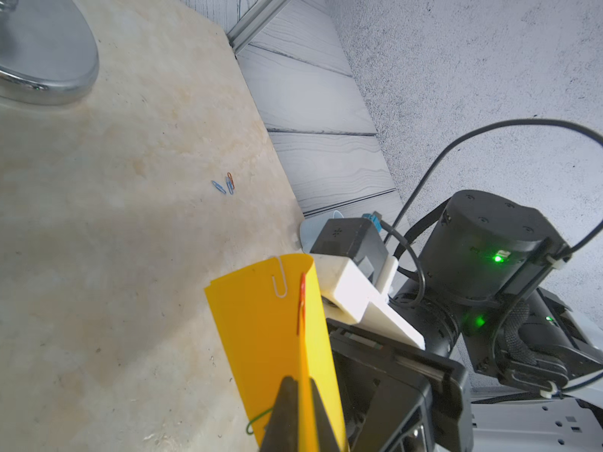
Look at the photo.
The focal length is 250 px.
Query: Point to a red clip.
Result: (301, 309)
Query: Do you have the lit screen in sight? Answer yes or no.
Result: no
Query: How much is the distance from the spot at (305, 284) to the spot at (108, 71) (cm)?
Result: about 33.7 cm
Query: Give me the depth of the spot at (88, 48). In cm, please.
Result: about 24.6 cm
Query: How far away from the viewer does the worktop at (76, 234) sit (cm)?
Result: about 20.2 cm
